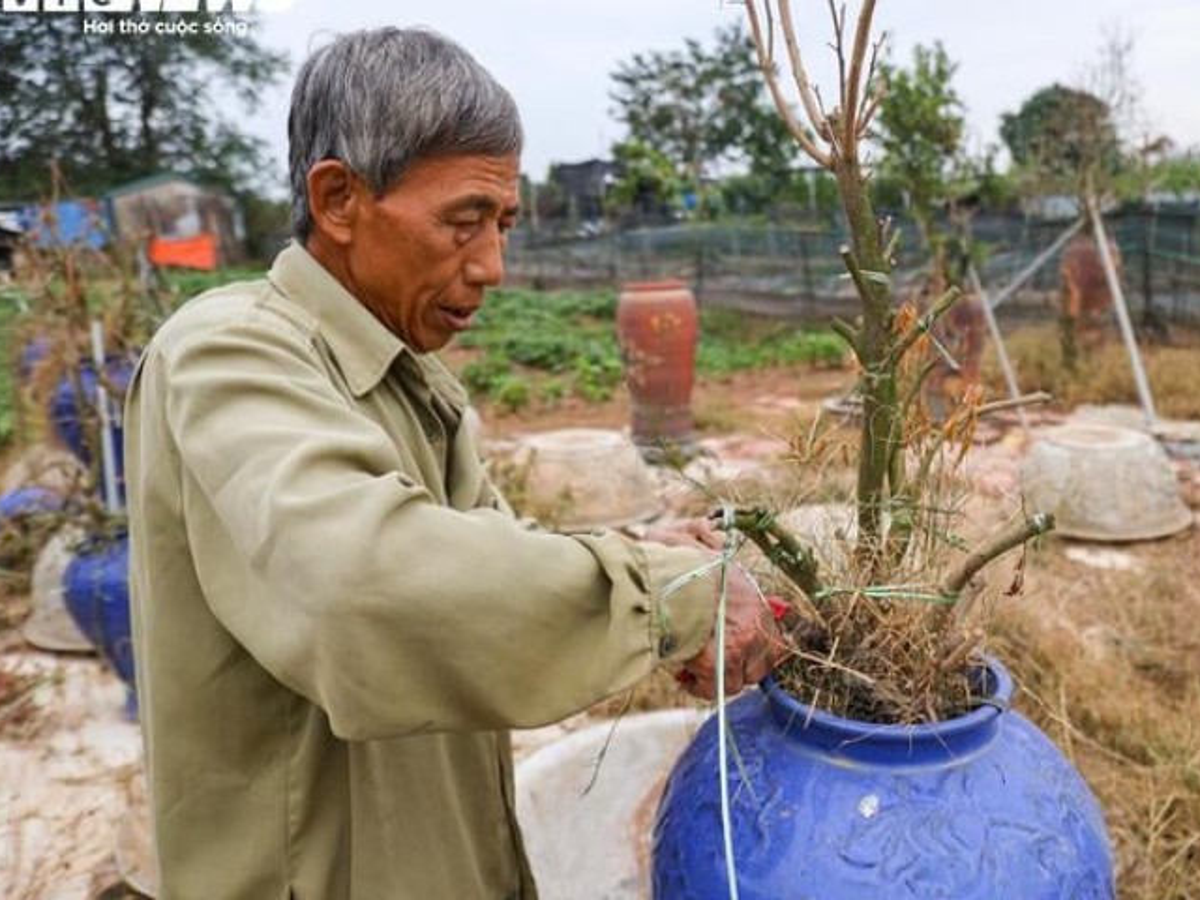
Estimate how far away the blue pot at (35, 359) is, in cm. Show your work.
Endpoints: (47, 338), (19, 374)
Physical size ≈ 24.8 cm
Size in the image = √((47 - 19)² + (374 - 338)²) = 46 px
Focal length ≈ 990 px
Distance = focal length · physical size / size in the image = 990 · 24.8 / 46 = 533.7 cm
